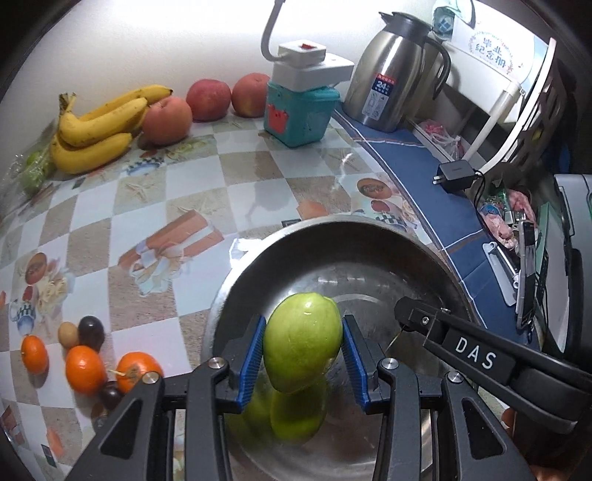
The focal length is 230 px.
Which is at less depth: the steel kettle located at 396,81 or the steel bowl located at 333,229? That's the steel bowl.
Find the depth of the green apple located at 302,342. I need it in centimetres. Somewhere near 9.6 cm.
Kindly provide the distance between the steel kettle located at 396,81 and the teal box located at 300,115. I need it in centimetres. The distance is about 23.6 cm.
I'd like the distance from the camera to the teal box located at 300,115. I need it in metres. 0.239 m from the camera.
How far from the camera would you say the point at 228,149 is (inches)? About 10.1 in from the camera.
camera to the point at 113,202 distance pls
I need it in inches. 7.3 in from the camera.
